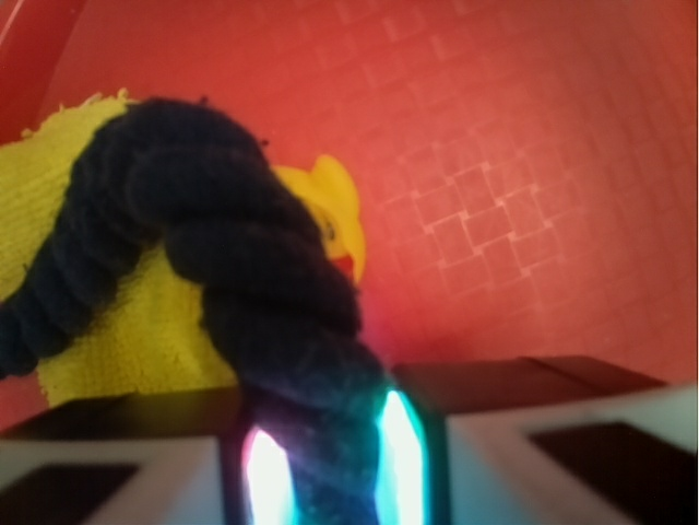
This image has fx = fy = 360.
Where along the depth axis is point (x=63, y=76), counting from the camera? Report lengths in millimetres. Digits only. 82
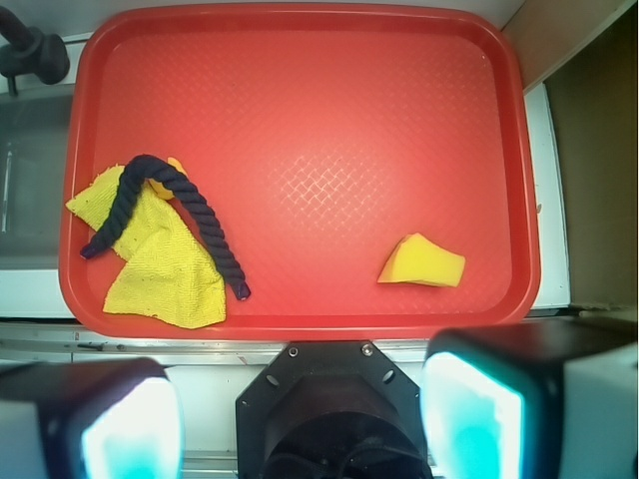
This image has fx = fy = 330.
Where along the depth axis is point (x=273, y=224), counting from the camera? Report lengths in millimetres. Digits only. 280
